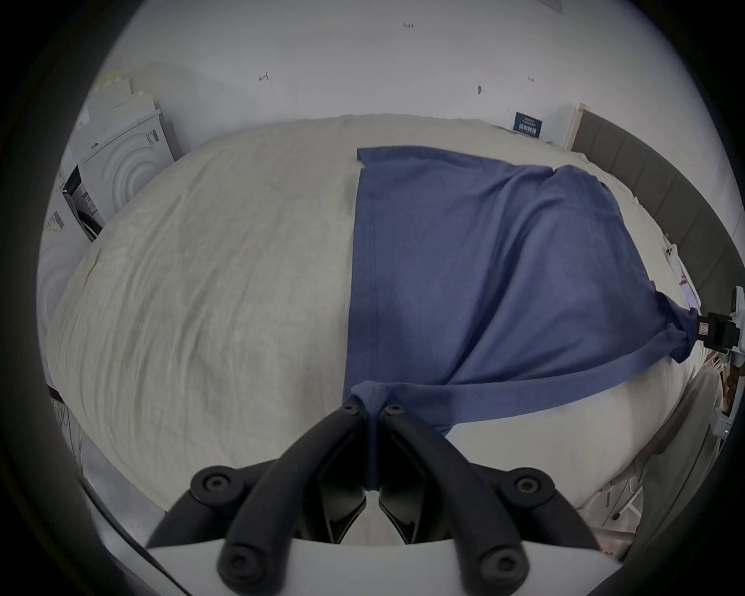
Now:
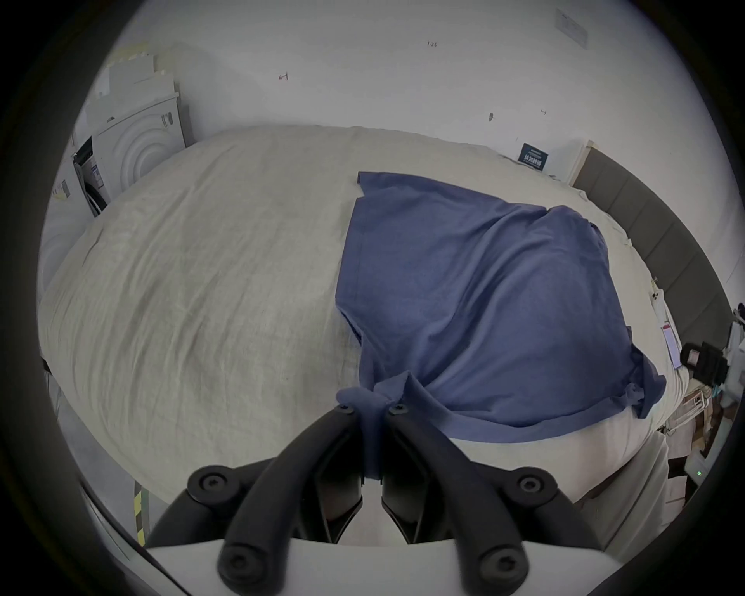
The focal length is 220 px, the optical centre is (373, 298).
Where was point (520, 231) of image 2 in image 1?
[533, 190]
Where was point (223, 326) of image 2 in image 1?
[228, 319]
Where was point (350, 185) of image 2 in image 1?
[351, 162]
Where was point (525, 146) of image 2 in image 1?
[518, 115]
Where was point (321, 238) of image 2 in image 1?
[328, 213]
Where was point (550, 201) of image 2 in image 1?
[554, 162]
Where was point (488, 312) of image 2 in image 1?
[521, 268]
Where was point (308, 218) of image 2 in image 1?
[311, 197]
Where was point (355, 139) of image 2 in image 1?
[346, 125]
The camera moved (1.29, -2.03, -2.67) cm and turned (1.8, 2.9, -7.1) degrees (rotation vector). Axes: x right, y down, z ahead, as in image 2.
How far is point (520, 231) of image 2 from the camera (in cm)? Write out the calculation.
In image 1: (533, 190)
Lens distortion: too large to triangulate
Depth ≈ 31.9 cm
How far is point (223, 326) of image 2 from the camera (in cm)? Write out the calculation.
In image 1: (228, 319)
Lens distortion: too large to triangulate
Depth ≈ 17.9 cm
